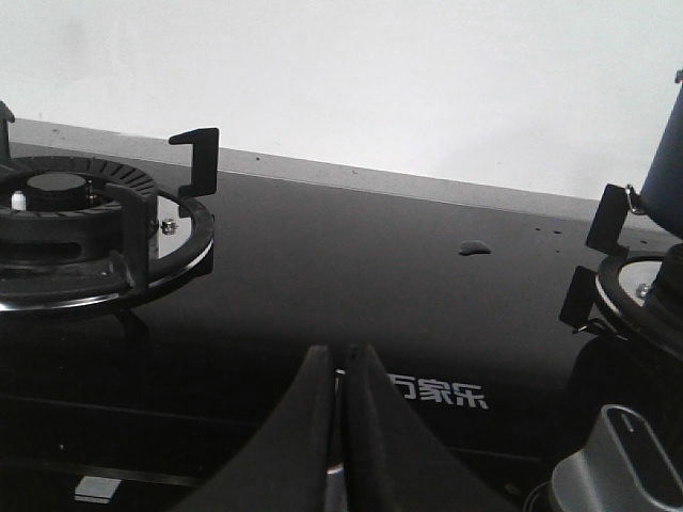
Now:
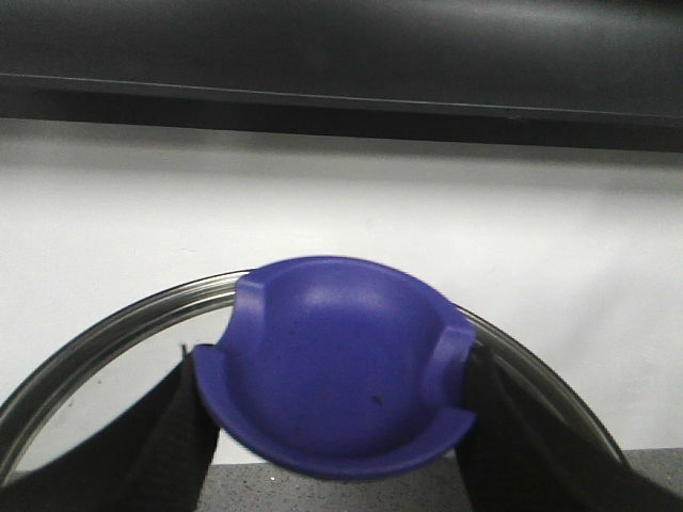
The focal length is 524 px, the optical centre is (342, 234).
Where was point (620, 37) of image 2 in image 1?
out of view
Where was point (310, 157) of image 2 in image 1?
out of view
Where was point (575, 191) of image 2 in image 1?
out of view
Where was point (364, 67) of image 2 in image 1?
out of view
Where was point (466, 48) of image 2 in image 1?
out of view
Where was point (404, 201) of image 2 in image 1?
out of view
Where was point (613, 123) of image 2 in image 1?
out of view
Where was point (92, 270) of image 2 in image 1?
out of view
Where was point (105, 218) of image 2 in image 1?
out of view
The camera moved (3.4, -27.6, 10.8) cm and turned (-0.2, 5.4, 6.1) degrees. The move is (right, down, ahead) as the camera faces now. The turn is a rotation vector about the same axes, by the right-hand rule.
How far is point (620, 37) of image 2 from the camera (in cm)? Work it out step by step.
Same point in image 1: out of view, so can't triangulate
Estimated depth ≈ 31.8 cm
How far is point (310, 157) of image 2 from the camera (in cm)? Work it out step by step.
Same point in image 1: out of view, so can't triangulate
Estimated depth ≈ 35.8 cm
